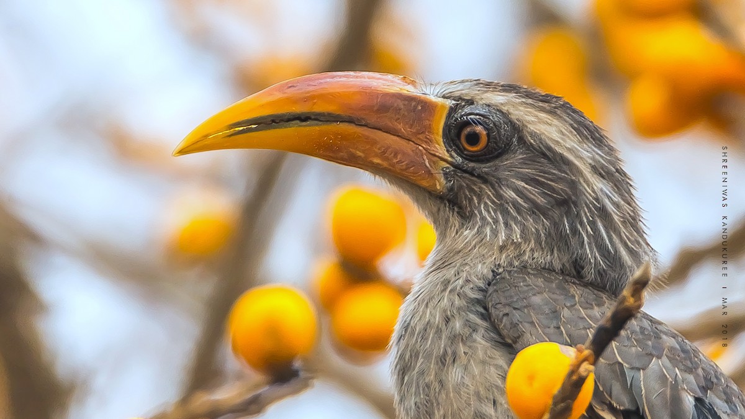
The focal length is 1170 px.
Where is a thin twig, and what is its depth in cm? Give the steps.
Pixel: (600, 342)
Edges: (549, 418), (650, 264)
Size in the image = sqrt((650 - 549)^2 + (418 - 264)^2) = 184 px
Actual size: about 5.5 cm
Depth = focal length * actual size / size in the image = 1170 * 5.5 / 184 = 35.0 cm
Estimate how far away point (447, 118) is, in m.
0.525
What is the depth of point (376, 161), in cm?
51.9
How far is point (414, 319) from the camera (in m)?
0.523
